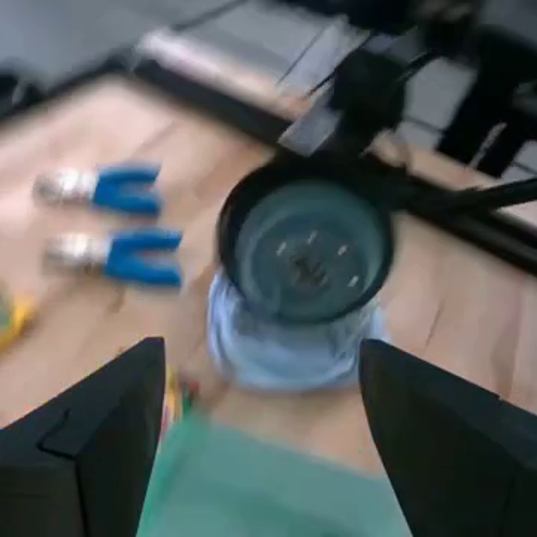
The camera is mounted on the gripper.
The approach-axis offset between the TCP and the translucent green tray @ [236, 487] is 0.181 m.
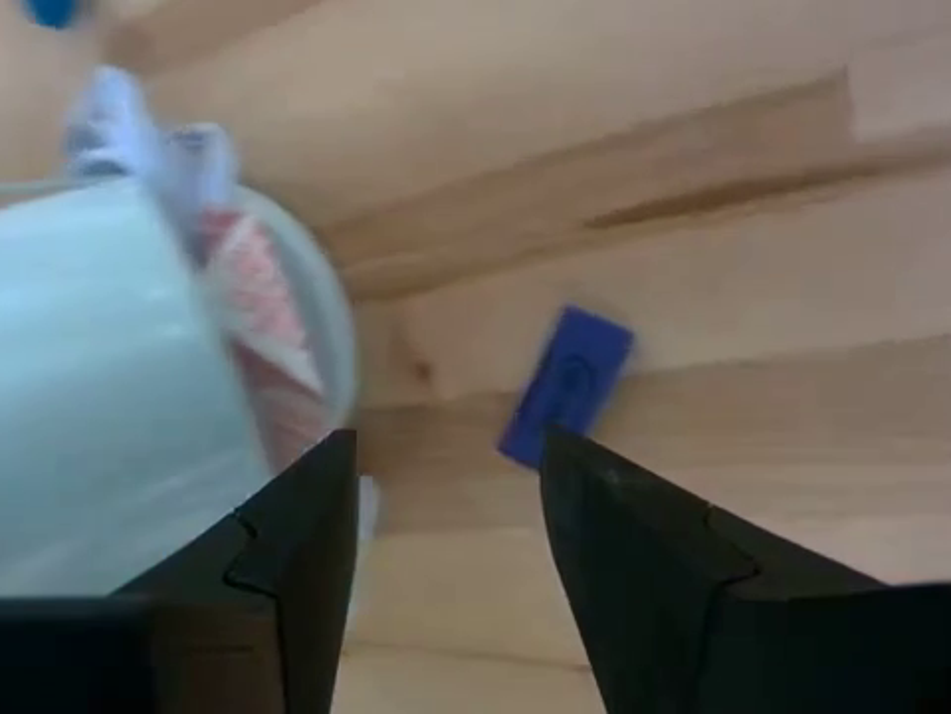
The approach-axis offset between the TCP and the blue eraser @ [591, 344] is 0.060 m.
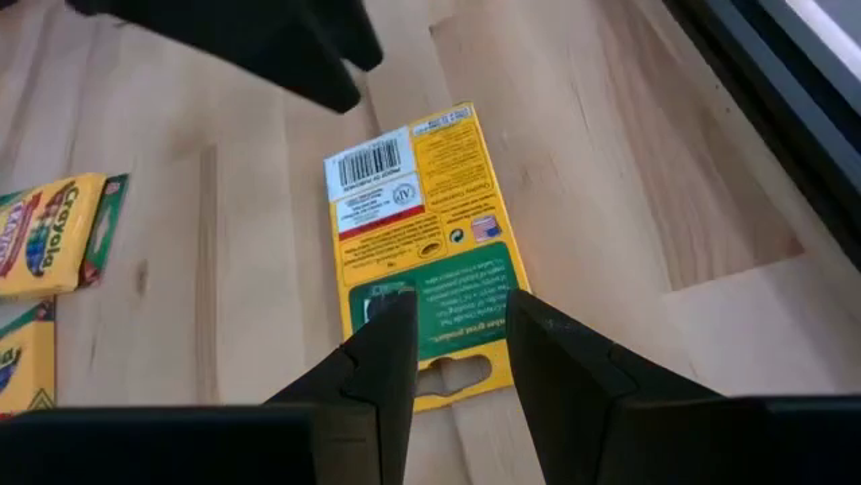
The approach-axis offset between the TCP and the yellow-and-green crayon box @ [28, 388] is 0.073 m.
